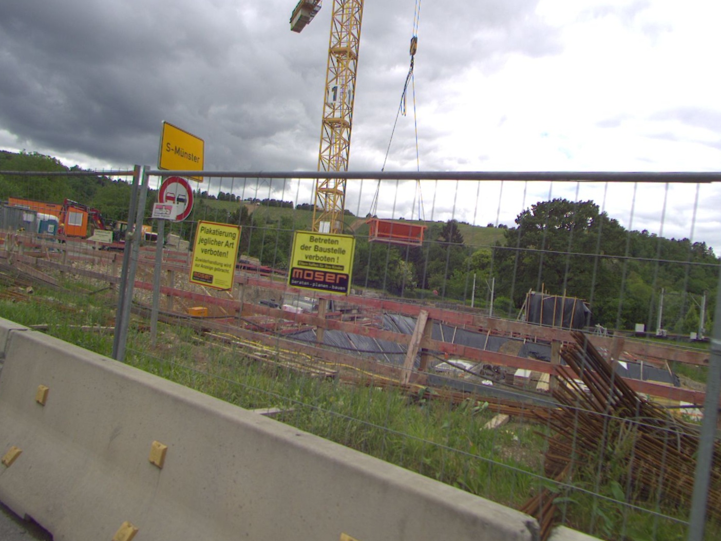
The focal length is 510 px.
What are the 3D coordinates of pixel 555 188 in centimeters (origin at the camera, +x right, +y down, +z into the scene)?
(80, -32, 203)

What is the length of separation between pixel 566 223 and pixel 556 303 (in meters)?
30.8

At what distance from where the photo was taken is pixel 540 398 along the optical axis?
31749 mm

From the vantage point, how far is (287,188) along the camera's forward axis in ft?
9.43

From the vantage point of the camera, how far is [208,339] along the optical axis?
27.3ft

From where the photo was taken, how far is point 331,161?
38.8 m

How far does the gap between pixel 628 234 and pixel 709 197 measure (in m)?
82.7

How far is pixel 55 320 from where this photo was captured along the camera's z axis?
24.6ft

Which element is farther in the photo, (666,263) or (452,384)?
(452,384)

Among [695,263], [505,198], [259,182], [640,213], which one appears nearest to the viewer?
[695,263]

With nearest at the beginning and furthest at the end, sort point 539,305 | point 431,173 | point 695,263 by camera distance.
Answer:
point 695,263, point 431,173, point 539,305

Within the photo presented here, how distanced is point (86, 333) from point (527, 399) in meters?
34.3

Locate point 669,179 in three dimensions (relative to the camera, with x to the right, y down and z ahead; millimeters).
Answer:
(1130, -321, 1807)

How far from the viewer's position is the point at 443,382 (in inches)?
1513

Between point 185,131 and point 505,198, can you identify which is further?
point 185,131

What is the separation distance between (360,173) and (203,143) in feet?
17.8

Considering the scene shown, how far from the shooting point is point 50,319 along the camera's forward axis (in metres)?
7.07

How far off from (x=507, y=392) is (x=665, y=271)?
3831 centimetres

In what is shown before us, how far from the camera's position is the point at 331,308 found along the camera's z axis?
8.66 feet

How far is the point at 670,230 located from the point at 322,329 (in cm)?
757

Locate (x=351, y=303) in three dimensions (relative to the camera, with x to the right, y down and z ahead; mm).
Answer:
(-45, 168, 2631)

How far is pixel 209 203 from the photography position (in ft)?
10.6
